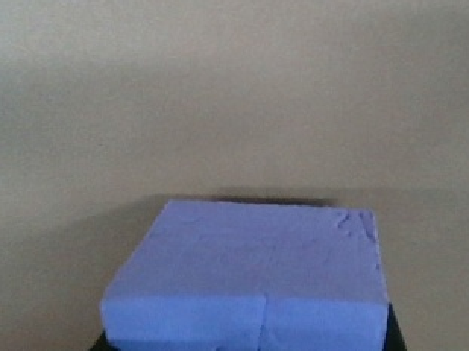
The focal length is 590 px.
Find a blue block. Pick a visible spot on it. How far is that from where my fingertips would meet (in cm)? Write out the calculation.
Where the fingertips would meet: pixel (257, 347), depth ≈ 16.4 cm
Blue block: pixel (245, 315), depth ≈ 12.7 cm
Forward = object depth - fingertip depth = 12.7 - 16.4 = -3.7 cm
Right of the fingertips ≈ 0.0 cm
Down from the fingertips ≈ -2.1 cm
Straight-line distance = √(forward² + right² + down²) = √((-3.7)² + 0.0² + (-2.1)²) = 4.3 cm
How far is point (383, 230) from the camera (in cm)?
20.3
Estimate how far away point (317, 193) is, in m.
0.199
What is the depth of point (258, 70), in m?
0.188
